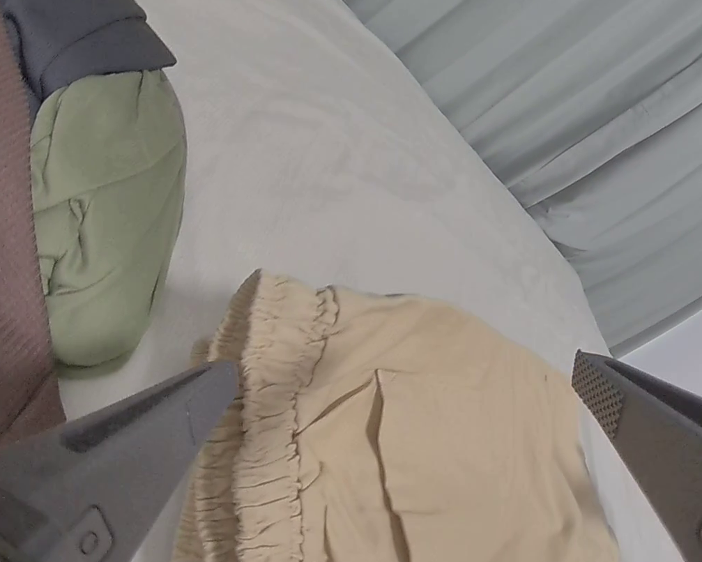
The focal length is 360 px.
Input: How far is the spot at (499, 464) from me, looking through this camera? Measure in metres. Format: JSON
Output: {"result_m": 0.241}
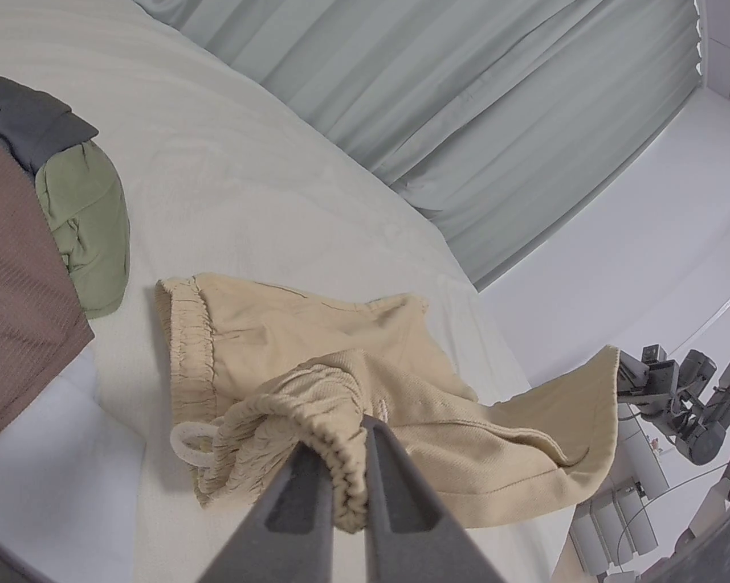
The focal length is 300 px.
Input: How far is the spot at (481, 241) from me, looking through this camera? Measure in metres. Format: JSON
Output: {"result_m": 1.900}
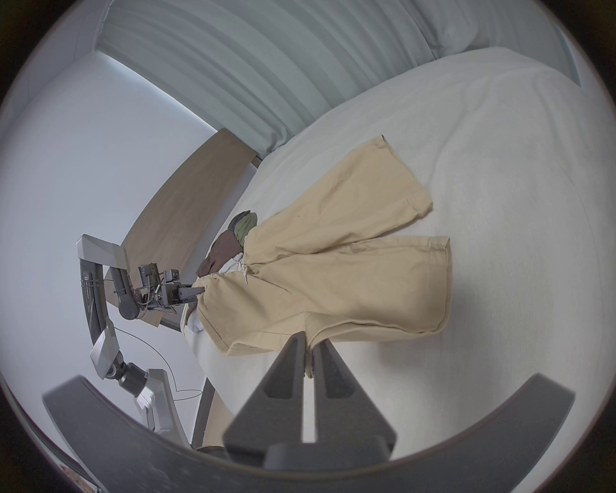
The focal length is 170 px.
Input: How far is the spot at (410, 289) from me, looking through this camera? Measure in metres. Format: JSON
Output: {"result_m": 0.150}
